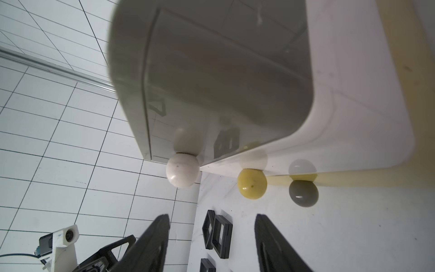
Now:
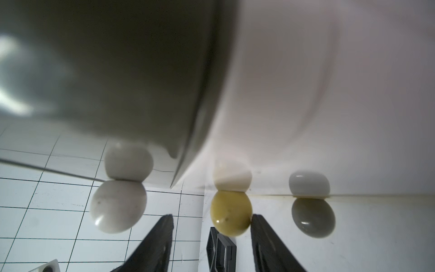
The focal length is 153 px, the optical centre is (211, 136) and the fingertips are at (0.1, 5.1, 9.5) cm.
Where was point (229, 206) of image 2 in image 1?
[254, 178]
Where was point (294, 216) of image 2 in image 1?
[290, 192]
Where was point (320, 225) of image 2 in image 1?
[308, 198]
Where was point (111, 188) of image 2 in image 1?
[183, 157]
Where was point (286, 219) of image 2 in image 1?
[284, 194]
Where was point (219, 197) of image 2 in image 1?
[245, 172]
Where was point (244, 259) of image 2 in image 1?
[240, 234]
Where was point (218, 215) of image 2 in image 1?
[245, 184]
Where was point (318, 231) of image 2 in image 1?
[306, 202]
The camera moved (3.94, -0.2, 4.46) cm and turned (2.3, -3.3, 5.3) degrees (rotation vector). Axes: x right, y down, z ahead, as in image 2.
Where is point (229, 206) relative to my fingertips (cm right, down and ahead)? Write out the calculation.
In image 1: (254, 178)
Lens distortion: small
With the camera's turn undone = (254, 178) rotated by (-2.3, 3.3, -5.3) degrees = (268, 181)
Shift in x = 268 - 229 = 39 px
Pixels from centre = 268 - 211 = 57 px
Depth = (focal length * move right - pixels from centre * move ahead) / shift = (153 * 3.94 - 57 * 4.46) / 39 = (602.82 - 254.22) / 39 = 348.6 / 39 = 8.9 cm
Right of the camera ≈ 1.0 cm
Down from the camera ≈ 3.9 cm
From the fingertips = (right, down, depth) - fingertips = (1.0, 3.9, 8.9) - (0.1, 5.1, 9.5) = (0.9, -1.2, -0.6) cm
Would closing now pinch that exact spot? maybe
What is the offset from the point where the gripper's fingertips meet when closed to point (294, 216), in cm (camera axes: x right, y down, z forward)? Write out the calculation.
In image 1: (290, 192)
Lens distortion: small
With the camera's turn undone = (290, 192) rotated by (-2.3, 3.3, -5.3) degrees = (308, 193)
Shift in y = 193 - 216 = -23 px
Pixels from centre = 193 - 136 = 57 px
Depth = (focal length * move down - pixels from centre * move ahead) / shift = (153 * (-0.2) - 57 * 4.46) / (-23) = (-30.6 - 254.22) / (-23) = -284.82 / (-23) = 12.4 cm
Right of the camera ≈ 6.7 cm
Down from the camera ≈ 6.1 cm
From the fingertips = (right, down, depth) - fingertips = (6.7, 6.1, 12.4) - (0.1, 5.1, 9.5) = (6.6, 1.0, 2.9) cm
Would closing now pinch that exact spot? no
